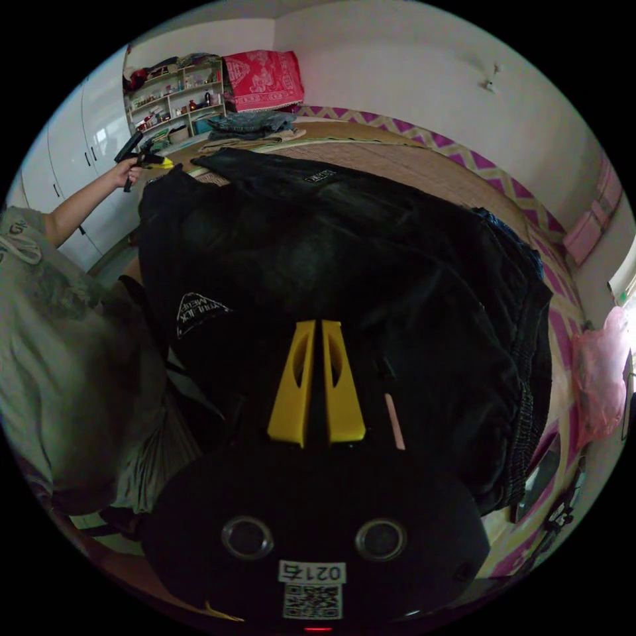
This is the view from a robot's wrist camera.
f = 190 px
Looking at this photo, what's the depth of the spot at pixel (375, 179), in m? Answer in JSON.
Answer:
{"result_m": 0.488}
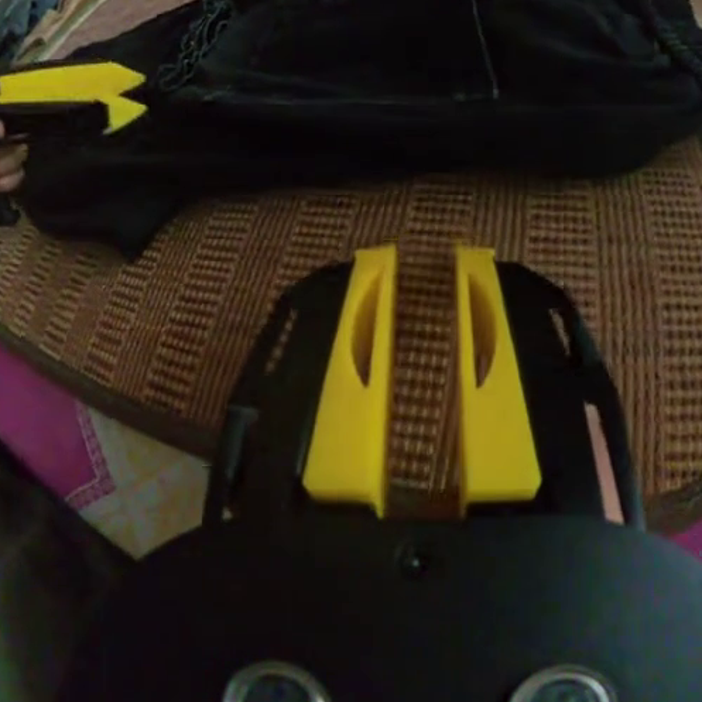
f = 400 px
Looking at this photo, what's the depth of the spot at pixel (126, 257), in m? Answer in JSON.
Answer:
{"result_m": 0.326}
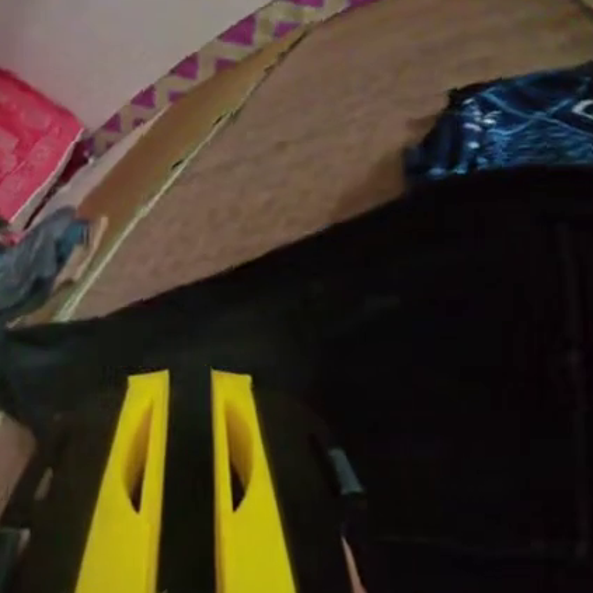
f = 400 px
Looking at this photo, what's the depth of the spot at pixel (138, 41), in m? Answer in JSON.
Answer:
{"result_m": 2.467}
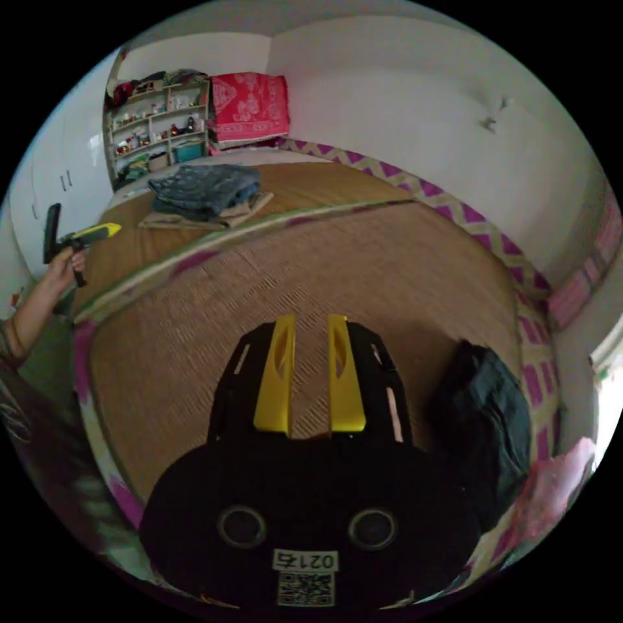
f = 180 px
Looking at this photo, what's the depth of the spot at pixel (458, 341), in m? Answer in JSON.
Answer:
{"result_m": 0.513}
